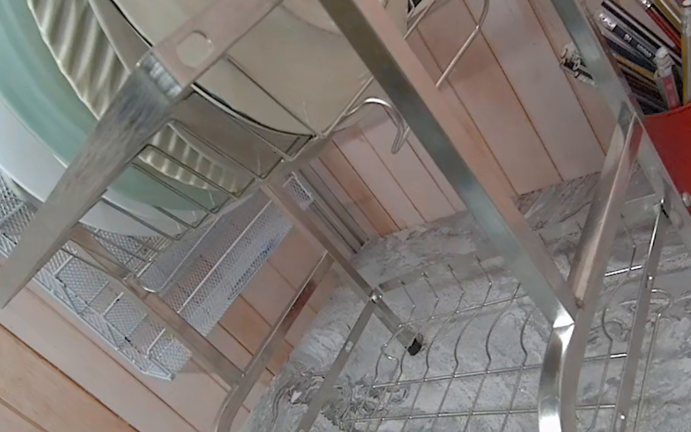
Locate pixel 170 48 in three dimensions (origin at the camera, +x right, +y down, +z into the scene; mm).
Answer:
(-45, -40, 159)

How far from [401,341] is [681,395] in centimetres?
31.3

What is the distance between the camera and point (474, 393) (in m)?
0.48

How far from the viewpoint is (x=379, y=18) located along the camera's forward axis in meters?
0.20

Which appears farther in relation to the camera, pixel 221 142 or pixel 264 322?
pixel 264 322

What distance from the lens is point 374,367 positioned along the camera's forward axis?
2.105 ft

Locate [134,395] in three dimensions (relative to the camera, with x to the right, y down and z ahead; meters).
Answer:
(-0.299, 0.243, 0.793)

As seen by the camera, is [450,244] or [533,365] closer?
[533,365]

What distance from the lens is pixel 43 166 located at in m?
0.28

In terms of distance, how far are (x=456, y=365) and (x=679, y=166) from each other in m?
0.26

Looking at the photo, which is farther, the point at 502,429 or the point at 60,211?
the point at 502,429

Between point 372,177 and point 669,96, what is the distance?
56.7cm

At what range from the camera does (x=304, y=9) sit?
0.22 m

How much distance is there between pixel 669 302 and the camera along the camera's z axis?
0.40 metres

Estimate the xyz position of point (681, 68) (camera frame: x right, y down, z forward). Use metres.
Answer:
(0.216, -0.087, 0.357)

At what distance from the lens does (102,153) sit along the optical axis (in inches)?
7.56

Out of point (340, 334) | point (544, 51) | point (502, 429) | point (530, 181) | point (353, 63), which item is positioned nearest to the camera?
point (353, 63)

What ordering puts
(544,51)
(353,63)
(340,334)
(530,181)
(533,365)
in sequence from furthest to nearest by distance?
(340,334) → (530,181) → (544,51) → (533,365) → (353,63)

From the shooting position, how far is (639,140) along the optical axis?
1.072 feet

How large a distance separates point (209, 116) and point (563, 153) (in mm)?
532

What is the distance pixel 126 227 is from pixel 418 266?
1.621 feet

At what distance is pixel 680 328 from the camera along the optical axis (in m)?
0.38

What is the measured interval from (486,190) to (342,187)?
75.2 centimetres
